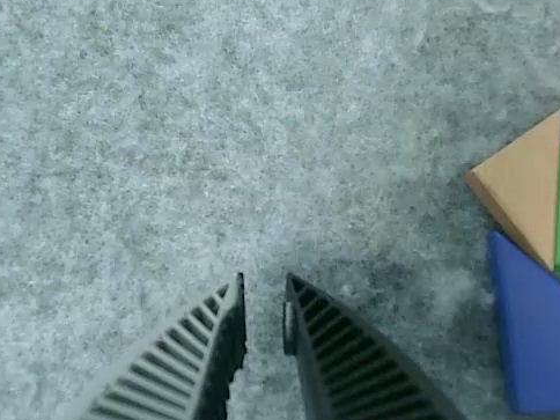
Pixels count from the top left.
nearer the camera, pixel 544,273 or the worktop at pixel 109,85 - Pixel 544,273.
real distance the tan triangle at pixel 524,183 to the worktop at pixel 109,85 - 12.9 cm.
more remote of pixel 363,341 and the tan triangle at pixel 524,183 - The tan triangle at pixel 524,183.
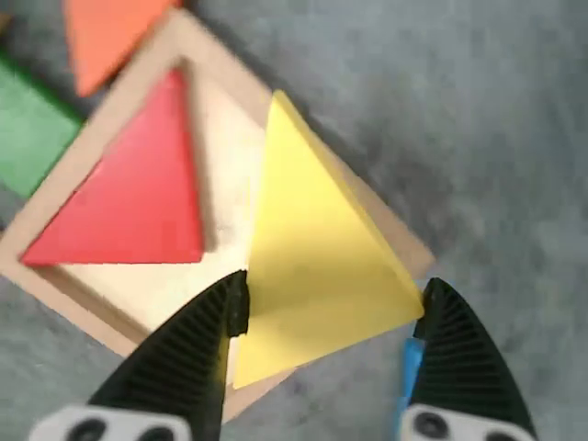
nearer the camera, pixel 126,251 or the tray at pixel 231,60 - The tray at pixel 231,60.
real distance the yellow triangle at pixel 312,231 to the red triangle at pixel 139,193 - 7.1 cm.
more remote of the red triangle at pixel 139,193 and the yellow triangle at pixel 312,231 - The red triangle.
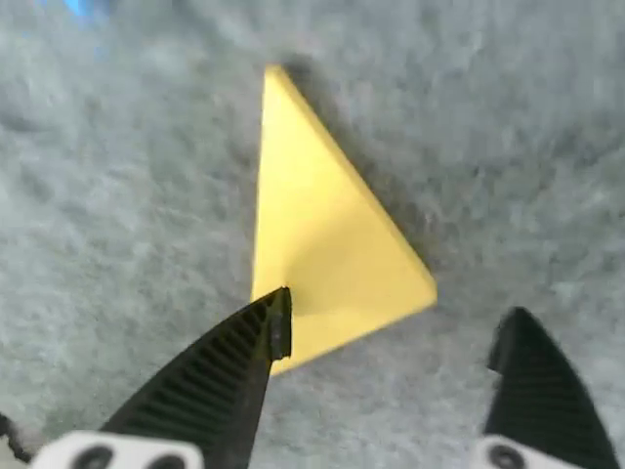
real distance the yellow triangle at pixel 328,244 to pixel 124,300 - 7.3 cm.
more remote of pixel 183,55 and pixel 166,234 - Pixel 166,234.
